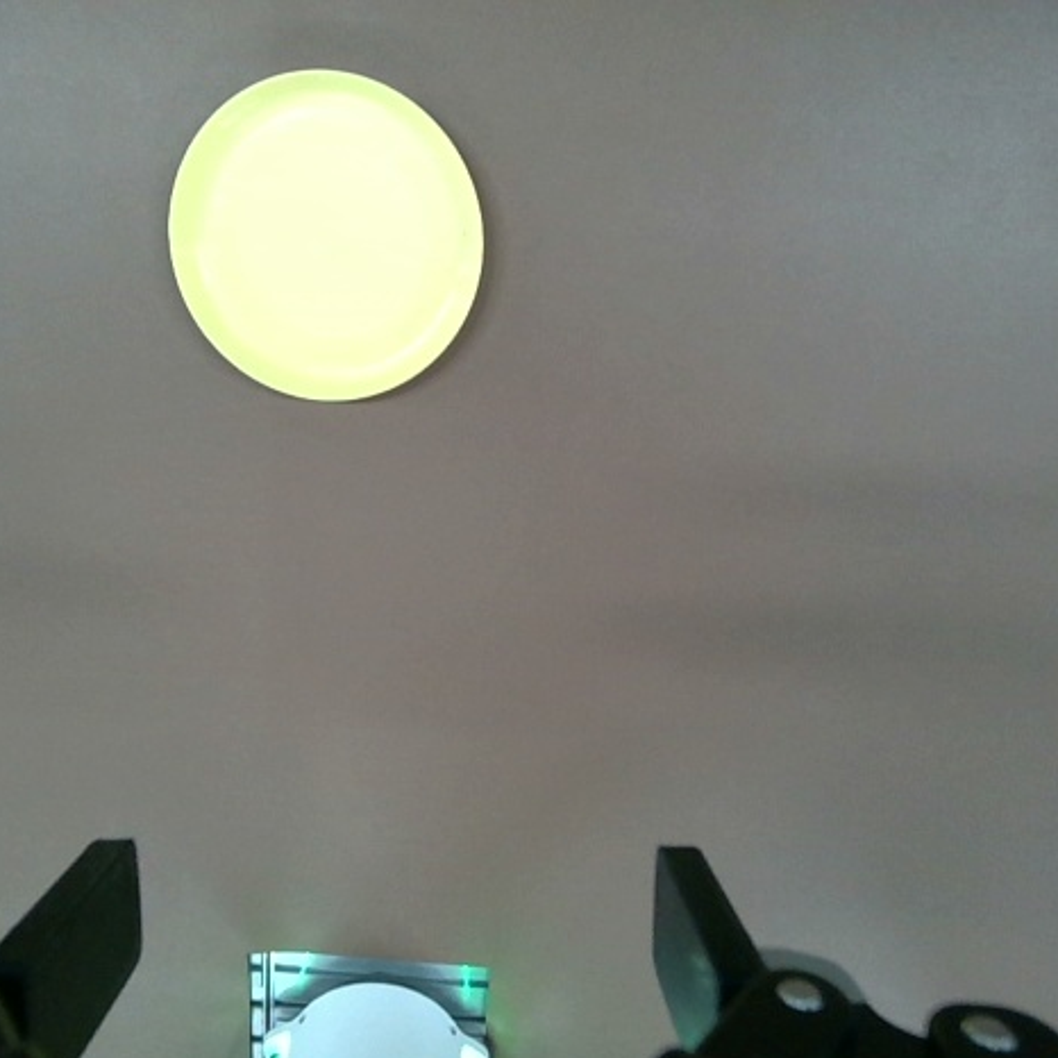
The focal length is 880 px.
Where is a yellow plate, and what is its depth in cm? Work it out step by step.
Pixel: (325, 203)
Opposite edges: (325, 71), (325, 400)
Apparent size = 400 - 71 = 329 px
Real size ≈ 18.6 cm
Distance = focal length * real size / apparent size = 880 * 18.6 / 329 = 49.8 cm
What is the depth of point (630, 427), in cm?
56.2
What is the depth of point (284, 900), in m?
0.690
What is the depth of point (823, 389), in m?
0.551
